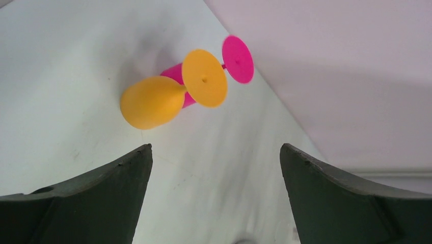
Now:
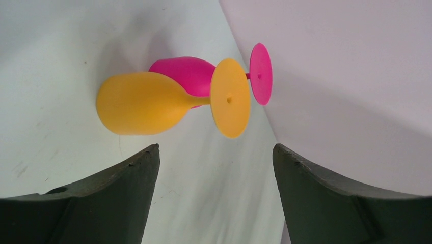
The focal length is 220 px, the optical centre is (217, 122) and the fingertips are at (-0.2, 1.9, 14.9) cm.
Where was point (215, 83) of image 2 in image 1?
[185, 68]
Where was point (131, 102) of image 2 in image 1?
[140, 100]
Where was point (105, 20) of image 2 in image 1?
[119, 47]
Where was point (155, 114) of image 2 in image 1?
[158, 104]
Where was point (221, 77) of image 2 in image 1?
[192, 63]
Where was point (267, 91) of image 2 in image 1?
[249, 73]
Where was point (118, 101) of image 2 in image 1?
[133, 101]
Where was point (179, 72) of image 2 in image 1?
[177, 73]
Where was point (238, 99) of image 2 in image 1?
[213, 79]
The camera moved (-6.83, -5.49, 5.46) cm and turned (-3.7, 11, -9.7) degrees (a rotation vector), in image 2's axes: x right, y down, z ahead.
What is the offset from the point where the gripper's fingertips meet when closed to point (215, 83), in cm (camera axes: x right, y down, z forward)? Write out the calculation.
Same point in image 1: (185, 68)
Lens distortion: small
Without the rotation = (185, 68) rotated by (3.7, -11, 9.7) degrees = (151, 41)
Parallax in x = 151 - 215 = -64 px
Pixels from centre = 151 - 217 = -66 px
Depth = (focal length * move right - pixels from centre * move ahead) / parallax = (220 * (-6.83) - (-66) * 5.46) / (-64) = (-1502.6 - (-360.36)) / (-64) = -1142.24 / (-64) = 17.8 cm
Right of the camera = (x - centre x) * depth / focal length = (215 - 217) * 17.8 / 220 = -0.2 cm
Down from the camera = (y - centre y) * depth / focal length = (83 - 122) * 17.8 / 220 = -3.2 cm
From the fingertips = (right, down, depth) - fingertips = (-0.2, -3.2, 17.8) - (-0.2, 1.9, 14.9) = (0.0, -5.1, 2.9) cm
Would the fingertips close on that exact spot? no
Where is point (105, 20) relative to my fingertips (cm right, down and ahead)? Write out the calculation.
Same point in image 1: (119, 47)
Lens distortion: small
Without the rotation = (119, 47) rotated by (3.7, -11, 9.7) degrees = (77, 0)
Parallax in x = 77 - 105 = -28 px
Pixels from centre = 77 - 217 = -140 px
Depth = (focal length * move right - pixels from centre * move ahead) / parallax = (220 * (-6.83) - (-140) * 5.46) / (-28) = (-1502.6 - (-764.4)) / (-28) = -738.2 / (-28) = 26.4 cm
Right of the camera ~ -13.7 cm
Down from the camera ~ -12.4 cm
From the fingertips = (right, down, depth) - fingertips = (-13.7, -12.4, 26.4) - (-0.2, 1.9, 14.9) = (-13.5, -14.3, 11.5) cm
Would the fingertips close on that exact spot? no
